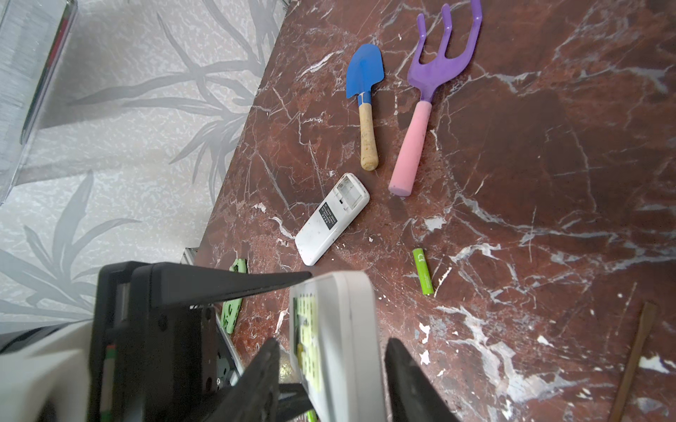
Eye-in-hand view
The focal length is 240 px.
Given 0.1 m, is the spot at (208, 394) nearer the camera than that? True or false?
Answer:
false
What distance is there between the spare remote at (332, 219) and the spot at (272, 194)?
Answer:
0.188 m
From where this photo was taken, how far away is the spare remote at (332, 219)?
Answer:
0.325 m
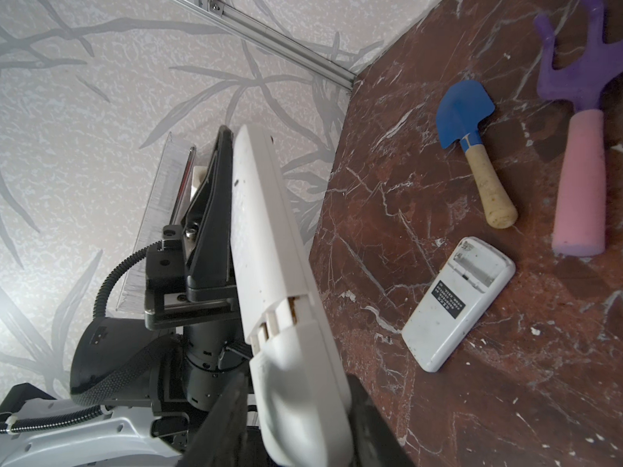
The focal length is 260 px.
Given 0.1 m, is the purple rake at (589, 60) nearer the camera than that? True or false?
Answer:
false
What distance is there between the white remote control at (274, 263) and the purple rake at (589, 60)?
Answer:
0.310 m
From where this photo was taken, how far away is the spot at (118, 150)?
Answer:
0.566 m
